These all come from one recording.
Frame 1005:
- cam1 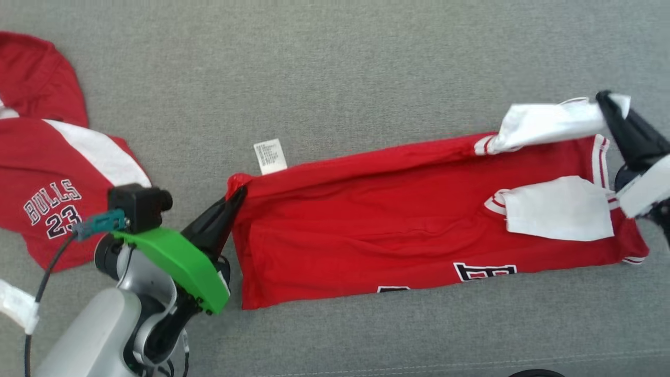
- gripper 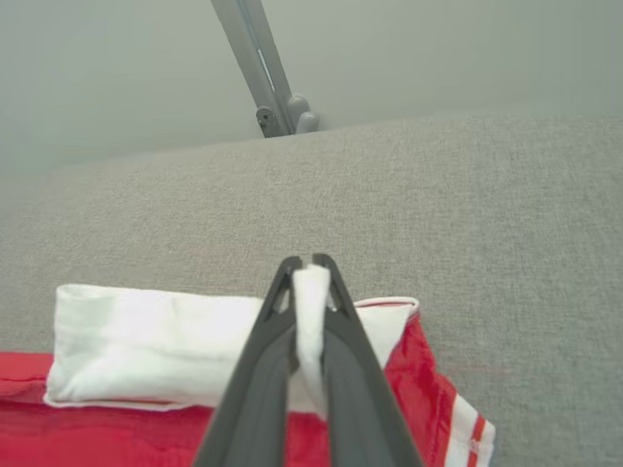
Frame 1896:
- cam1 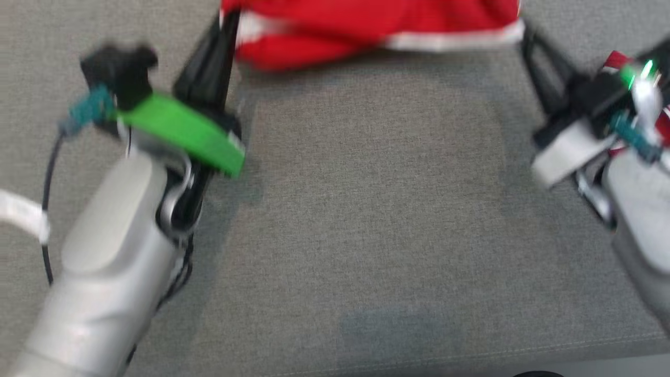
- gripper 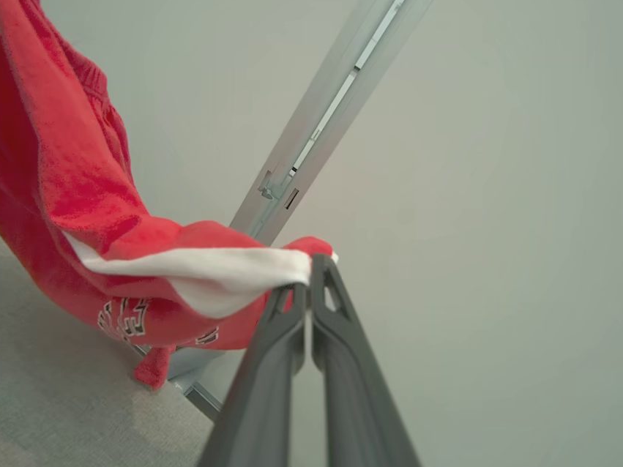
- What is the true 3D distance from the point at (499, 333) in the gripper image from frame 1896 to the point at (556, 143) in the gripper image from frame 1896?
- Just about 25.9 centimetres.
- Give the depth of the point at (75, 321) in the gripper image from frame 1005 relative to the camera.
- Looks like 12.2 centimetres.
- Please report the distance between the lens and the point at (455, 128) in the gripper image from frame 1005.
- That's 30.0 centimetres.
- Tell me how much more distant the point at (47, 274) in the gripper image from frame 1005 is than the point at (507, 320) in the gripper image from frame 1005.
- Roughly 11.5 centimetres farther from the camera.
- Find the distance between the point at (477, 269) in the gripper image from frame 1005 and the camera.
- Close to 20.5 centimetres.
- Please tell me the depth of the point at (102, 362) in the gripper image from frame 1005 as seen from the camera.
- Maybe 12.2 centimetres.
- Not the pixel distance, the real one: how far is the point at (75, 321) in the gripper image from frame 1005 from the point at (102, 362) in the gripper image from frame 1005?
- roughly 1.8 centimetres
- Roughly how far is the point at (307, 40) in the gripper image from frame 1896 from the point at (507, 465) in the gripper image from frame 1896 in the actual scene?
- roughly 68.9 centimetres
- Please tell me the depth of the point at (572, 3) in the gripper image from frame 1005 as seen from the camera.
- Close to 48.0 centimetres.
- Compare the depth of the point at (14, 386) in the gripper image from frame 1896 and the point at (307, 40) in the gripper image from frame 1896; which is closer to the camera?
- Pretty sure it's the point at (14, 386) in the gripper image from frame 1896.
